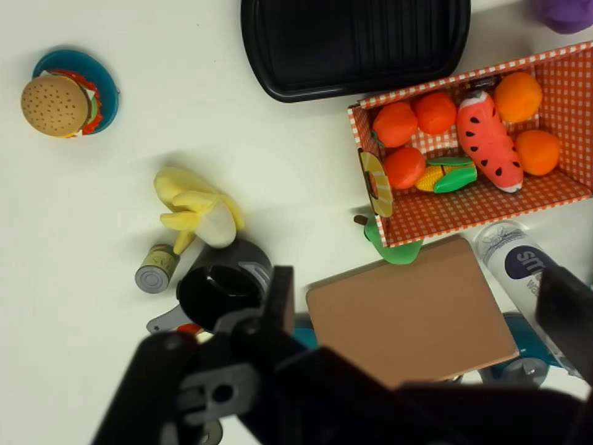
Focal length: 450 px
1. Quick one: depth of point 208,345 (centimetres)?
12 centimetres
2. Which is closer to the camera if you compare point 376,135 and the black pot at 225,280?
Point 376,135
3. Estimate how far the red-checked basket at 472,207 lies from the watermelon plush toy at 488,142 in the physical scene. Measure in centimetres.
8 centimetres
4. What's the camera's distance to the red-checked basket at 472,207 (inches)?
22 inches
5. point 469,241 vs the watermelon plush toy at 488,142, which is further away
Point 469,241
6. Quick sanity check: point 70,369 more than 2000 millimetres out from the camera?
No
